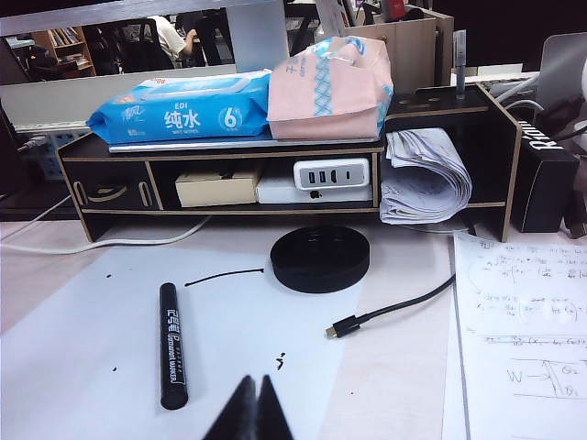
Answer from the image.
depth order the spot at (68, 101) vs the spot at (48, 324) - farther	the spot at (68, 101)
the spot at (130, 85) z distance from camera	26.1 in
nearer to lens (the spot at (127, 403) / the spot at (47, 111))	the spot at (127, 403)
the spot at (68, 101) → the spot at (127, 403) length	22.8 in
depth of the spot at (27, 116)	28.5 in
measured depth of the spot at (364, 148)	16.0 in
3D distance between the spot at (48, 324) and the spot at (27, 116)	19.5 in
